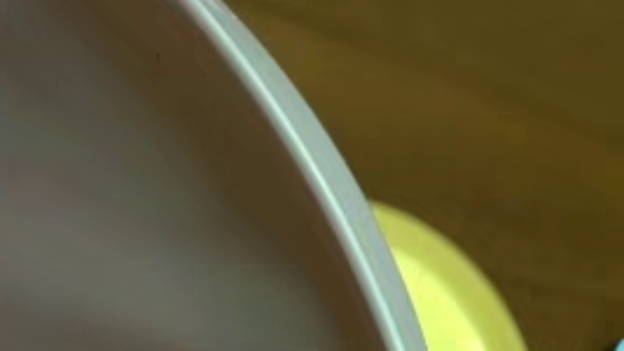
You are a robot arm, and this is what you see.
From the lens, the spot at column 188, row 279 is about 4.5 inches away.
From the lens, the spot at column 508, row 99 is about 22.2 inches away.
The camera's distance to the spot at column 274, row 12 is greater than its distance to the spot at column 108, row 83 by 15.0 inches.
The spot at column 118, row 335 sits 4.8 inches from the camera.
